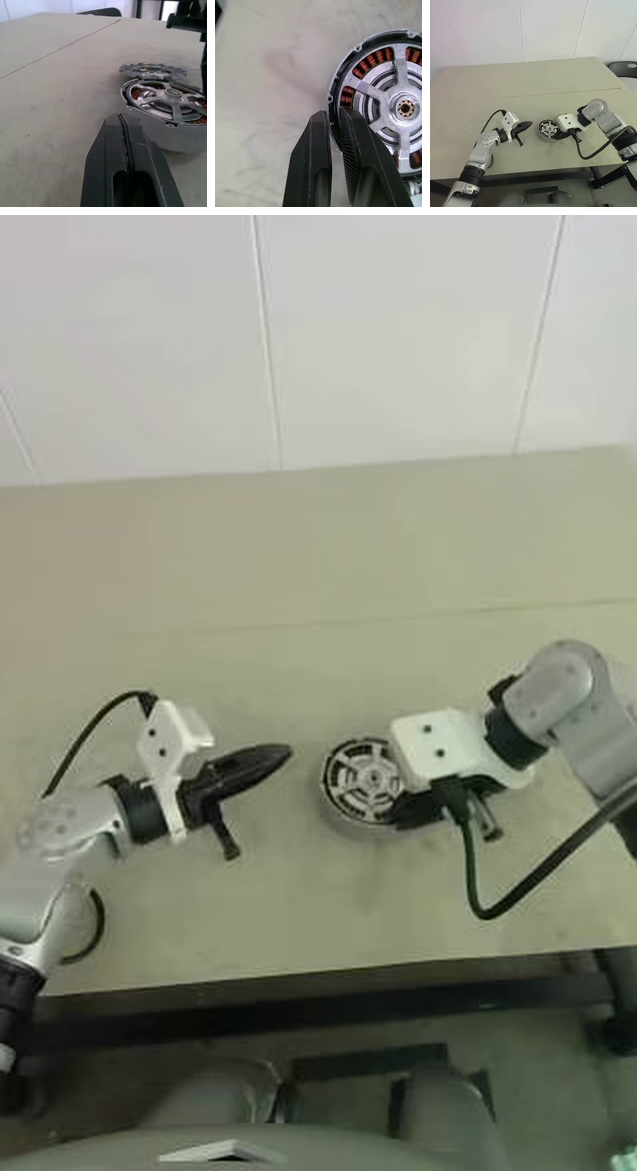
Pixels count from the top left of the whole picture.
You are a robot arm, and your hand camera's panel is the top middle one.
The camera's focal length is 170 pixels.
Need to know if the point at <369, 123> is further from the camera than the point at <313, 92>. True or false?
False

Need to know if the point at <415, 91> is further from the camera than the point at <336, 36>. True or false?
False

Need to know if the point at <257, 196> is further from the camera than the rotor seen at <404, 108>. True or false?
True

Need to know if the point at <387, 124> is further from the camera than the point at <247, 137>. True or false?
False

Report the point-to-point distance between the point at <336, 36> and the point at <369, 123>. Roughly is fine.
88mm

